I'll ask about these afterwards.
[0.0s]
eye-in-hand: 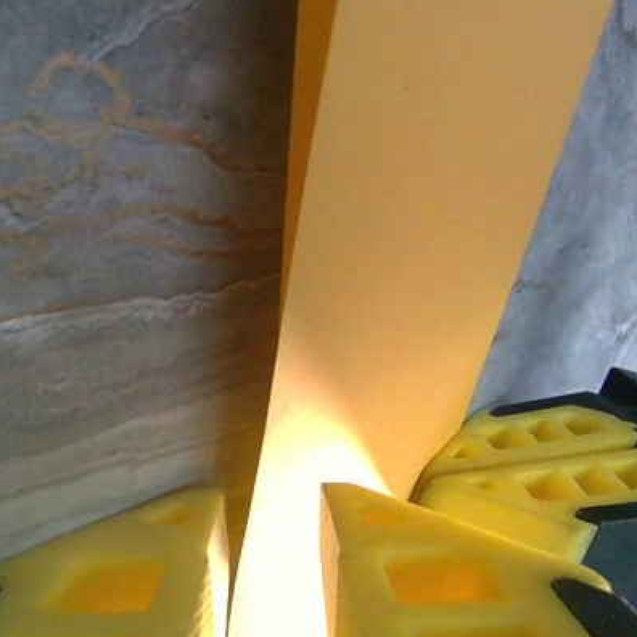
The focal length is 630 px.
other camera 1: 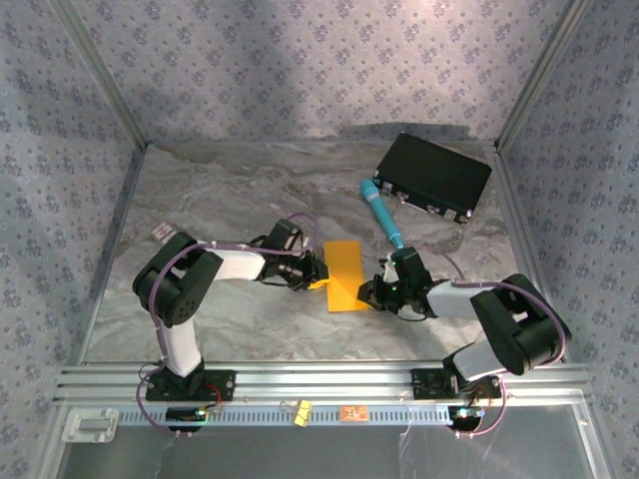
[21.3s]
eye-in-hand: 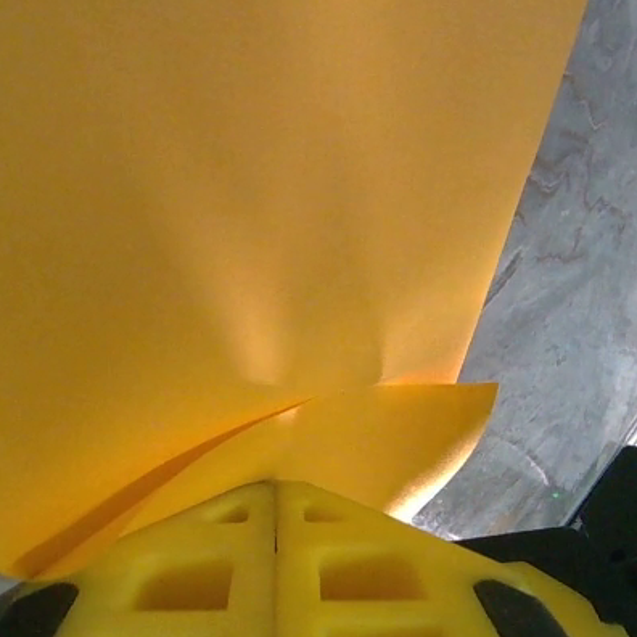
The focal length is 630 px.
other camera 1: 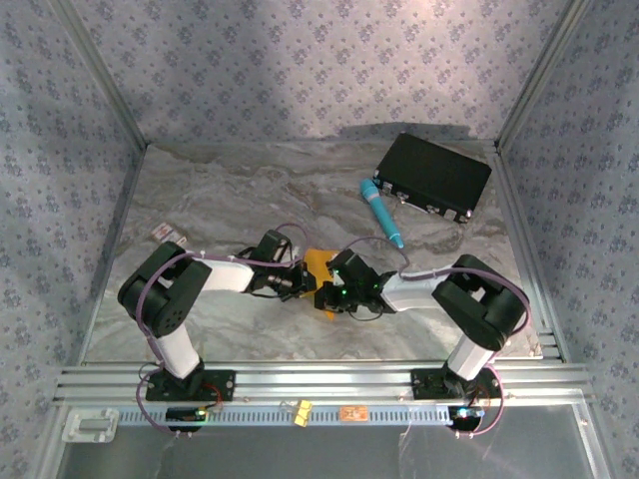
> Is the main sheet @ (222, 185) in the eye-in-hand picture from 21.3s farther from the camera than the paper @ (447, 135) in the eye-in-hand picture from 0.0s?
No.
